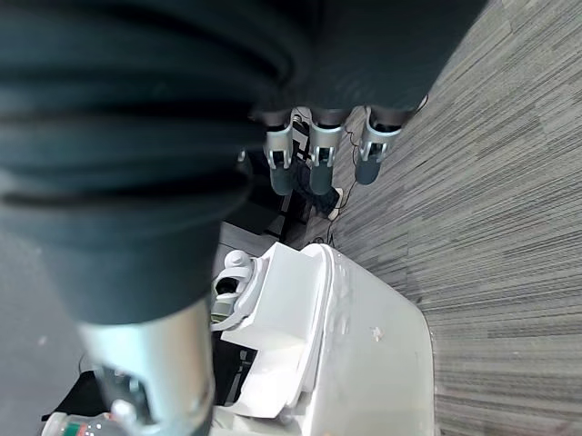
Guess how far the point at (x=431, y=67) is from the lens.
7.4 centimetres
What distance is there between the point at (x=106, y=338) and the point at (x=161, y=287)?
2.8 centimetres
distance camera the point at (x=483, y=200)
85.0 centimetres
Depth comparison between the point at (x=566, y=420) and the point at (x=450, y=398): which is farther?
the point at (x=450, y=398)
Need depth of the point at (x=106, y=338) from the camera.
8.1 centimetres
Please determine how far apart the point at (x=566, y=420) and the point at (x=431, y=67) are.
80.7 centimetres
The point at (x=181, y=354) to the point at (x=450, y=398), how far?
88.8 centimetres
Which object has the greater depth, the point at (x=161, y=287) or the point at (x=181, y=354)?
the point at (x=181, y=354)
